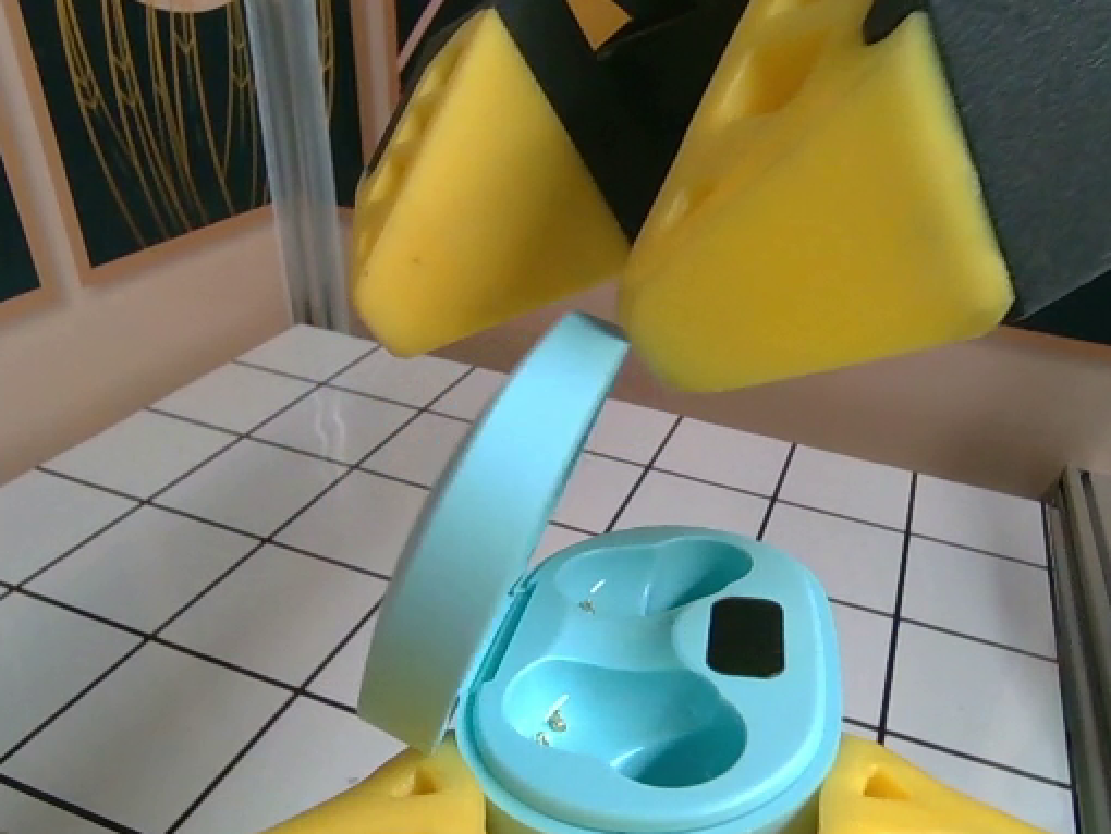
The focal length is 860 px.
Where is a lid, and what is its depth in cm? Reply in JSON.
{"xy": [473, 538], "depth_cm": 7.4}
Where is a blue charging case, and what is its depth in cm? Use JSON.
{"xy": [635, 691], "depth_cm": 8.8}
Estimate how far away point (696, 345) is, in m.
0.094
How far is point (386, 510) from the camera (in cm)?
60.2
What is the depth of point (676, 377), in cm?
9.7
